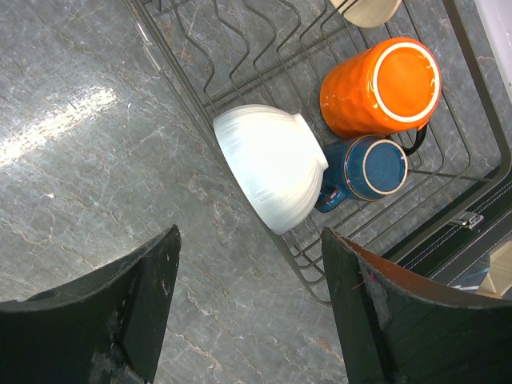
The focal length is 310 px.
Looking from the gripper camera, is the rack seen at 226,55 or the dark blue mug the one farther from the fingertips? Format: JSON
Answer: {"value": "rack"}
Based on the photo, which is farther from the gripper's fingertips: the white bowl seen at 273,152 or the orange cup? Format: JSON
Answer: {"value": "orange cup"}
